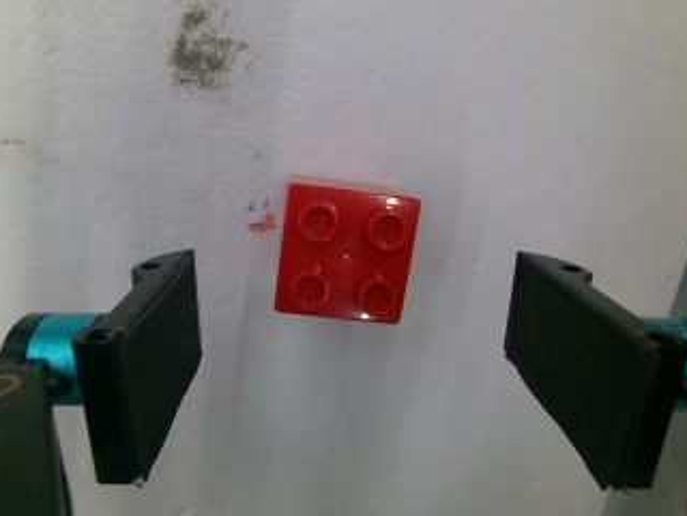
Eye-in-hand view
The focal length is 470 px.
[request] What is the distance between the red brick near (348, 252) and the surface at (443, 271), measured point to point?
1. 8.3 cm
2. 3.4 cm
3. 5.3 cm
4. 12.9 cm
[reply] 3
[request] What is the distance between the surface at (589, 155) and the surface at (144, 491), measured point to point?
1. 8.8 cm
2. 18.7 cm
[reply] 2
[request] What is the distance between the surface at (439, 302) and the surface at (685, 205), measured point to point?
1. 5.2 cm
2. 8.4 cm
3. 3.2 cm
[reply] 2
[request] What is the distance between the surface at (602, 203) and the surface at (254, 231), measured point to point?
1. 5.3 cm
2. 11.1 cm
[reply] 2
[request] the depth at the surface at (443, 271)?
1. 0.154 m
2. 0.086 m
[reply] 1
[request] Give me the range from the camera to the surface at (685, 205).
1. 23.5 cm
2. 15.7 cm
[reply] 2
